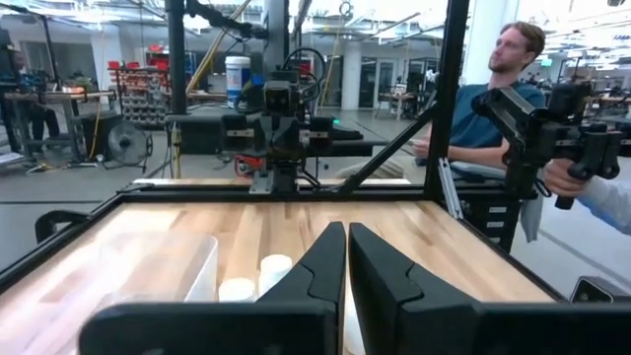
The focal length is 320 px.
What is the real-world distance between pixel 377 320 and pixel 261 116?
18.74 inches

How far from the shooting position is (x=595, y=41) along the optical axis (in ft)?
10.421

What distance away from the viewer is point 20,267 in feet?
1.214

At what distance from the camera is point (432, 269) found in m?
0.428

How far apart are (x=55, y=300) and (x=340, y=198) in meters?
0.435

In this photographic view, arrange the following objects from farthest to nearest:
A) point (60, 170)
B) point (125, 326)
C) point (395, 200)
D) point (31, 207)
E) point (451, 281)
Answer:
point (60, 170) → point (31, 207) → point (395, 200) → point (451, 281) → point (125, 326)

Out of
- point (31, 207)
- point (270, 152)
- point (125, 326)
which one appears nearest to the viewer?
point (125, 326)

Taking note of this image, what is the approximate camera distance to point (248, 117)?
0.523 meters

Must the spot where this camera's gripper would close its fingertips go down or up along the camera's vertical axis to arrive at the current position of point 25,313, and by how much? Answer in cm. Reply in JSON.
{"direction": "down", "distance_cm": 11.4}

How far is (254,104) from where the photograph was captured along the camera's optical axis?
531 millimetres

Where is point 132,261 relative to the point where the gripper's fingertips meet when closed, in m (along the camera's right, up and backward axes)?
(-0.246, -0.085, -0.293)

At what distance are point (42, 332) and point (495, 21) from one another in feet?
10.051

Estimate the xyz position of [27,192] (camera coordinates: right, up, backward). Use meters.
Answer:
(-2.043, -0.093, -2.215)

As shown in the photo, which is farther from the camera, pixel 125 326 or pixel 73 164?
pixel 73 164

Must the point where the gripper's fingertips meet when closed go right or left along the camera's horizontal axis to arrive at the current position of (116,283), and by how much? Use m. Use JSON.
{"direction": "left", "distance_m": 0.242}

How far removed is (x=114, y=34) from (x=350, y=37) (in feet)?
7.890

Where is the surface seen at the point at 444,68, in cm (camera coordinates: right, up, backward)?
(23.1, 20.4, -58.5)

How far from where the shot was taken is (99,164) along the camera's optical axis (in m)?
2.816

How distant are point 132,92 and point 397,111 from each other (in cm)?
255.4

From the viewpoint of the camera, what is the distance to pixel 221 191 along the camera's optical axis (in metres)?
0.602

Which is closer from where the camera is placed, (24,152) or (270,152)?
(270,152)

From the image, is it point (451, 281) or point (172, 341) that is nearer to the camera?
point (172, 341)

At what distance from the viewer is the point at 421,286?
6.4cm

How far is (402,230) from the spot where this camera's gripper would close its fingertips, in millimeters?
434

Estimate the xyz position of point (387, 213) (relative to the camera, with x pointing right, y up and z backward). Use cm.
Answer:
(12.5, -6.1, -57.3)

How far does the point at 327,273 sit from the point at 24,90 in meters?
3.627

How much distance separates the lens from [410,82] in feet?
11.955
